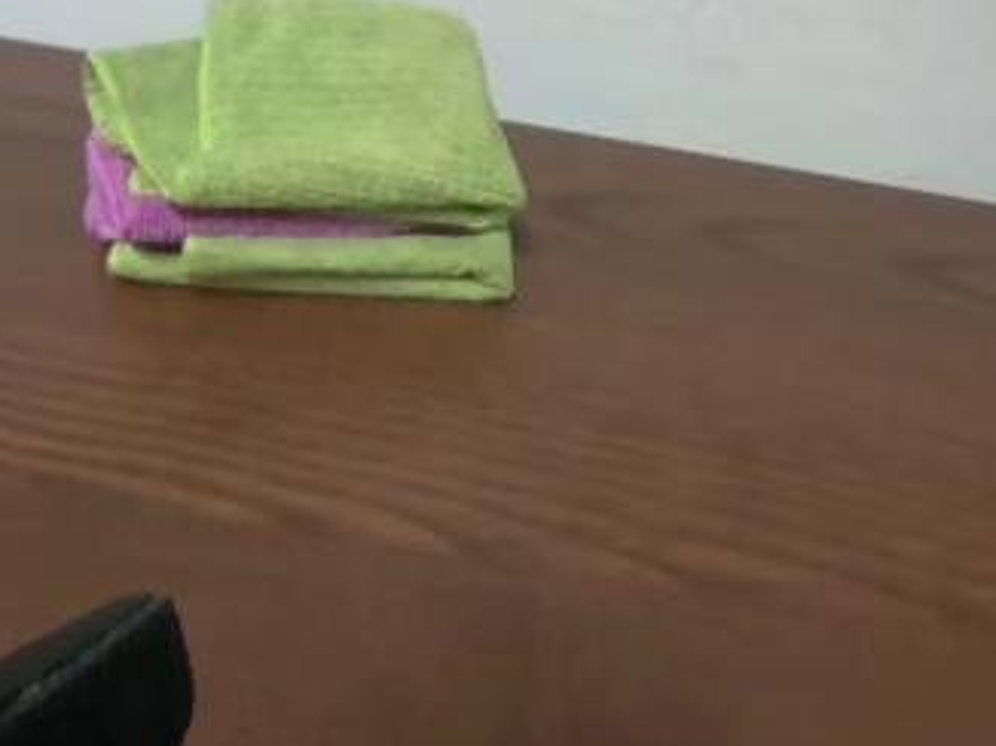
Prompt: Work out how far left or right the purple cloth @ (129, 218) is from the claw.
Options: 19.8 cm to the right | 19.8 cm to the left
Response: 19.8 cm to the left

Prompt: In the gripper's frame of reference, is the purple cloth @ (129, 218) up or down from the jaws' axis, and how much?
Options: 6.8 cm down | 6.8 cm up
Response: 6.8 cm down

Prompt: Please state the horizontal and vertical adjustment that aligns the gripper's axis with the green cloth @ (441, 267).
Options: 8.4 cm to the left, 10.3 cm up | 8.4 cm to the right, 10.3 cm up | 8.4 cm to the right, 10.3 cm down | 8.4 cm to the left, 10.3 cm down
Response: 8.4 cm to the left, 10.3 cm down

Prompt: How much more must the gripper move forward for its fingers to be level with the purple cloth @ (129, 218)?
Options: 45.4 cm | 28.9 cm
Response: 28.9 cm

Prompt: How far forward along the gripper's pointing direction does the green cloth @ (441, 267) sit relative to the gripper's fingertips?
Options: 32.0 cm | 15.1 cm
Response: 32.0 cm

